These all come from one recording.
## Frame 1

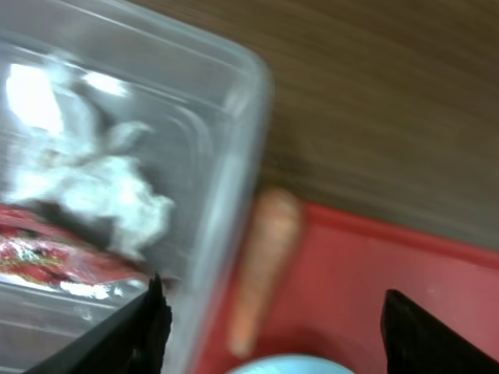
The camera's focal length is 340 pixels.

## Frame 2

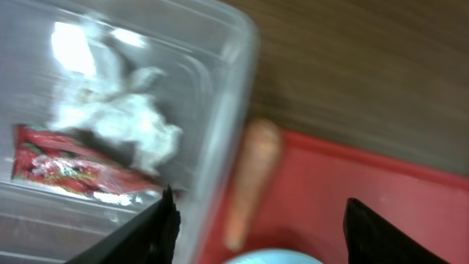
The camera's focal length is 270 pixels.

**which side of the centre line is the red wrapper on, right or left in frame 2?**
left

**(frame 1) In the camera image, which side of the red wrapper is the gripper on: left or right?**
right

